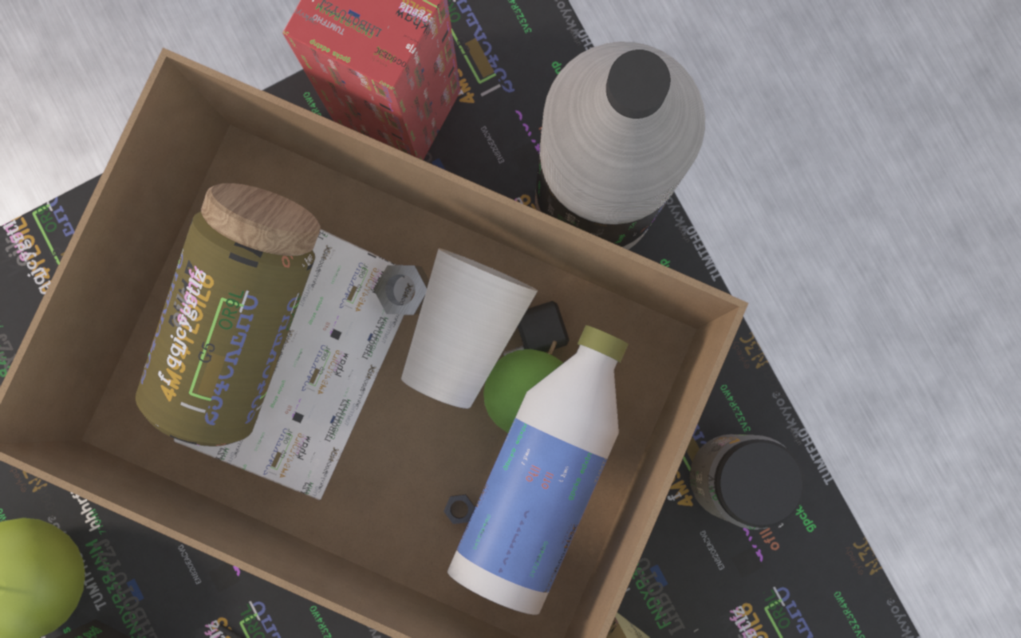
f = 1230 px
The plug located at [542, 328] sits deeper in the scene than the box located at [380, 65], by 17.5 centimetres.
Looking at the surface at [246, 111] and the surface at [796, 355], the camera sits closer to the surface at [246, 111].
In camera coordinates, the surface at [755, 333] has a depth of 171.6 centimetres.
